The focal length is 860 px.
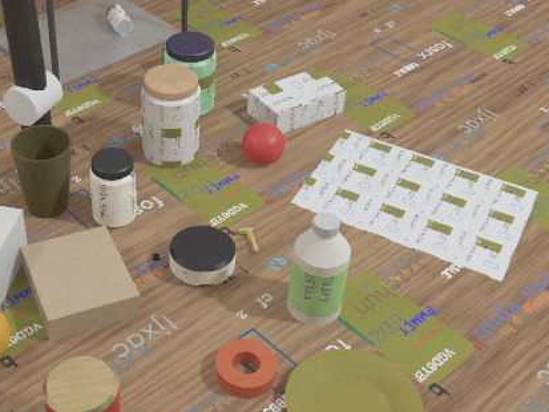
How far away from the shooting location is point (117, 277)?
1.04 m

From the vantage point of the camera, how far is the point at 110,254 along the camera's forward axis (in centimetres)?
106.9

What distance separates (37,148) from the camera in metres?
1.16

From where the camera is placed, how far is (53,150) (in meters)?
1.16

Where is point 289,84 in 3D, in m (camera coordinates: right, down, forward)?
(0.023, -0.196, 1.390)

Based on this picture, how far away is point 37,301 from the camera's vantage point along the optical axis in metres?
1.02

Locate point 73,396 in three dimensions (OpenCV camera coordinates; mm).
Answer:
(-191, 182, 814)

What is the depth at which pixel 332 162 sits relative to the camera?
4.298ft

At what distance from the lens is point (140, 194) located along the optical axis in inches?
47.92

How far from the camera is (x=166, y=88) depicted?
119.0cm

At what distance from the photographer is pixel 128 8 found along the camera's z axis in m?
1.62
